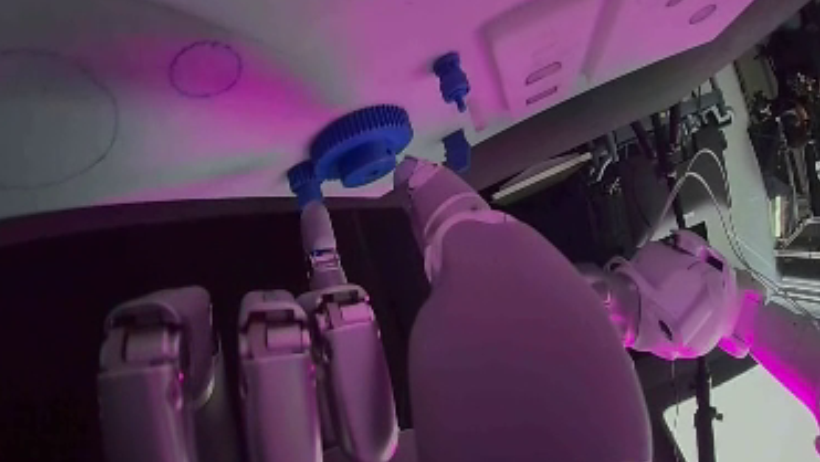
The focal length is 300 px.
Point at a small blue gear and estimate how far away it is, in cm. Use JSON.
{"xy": [363, 147], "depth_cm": 15.3}
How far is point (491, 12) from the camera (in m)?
0.099
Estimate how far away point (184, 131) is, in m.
0.094
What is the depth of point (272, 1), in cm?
6.1
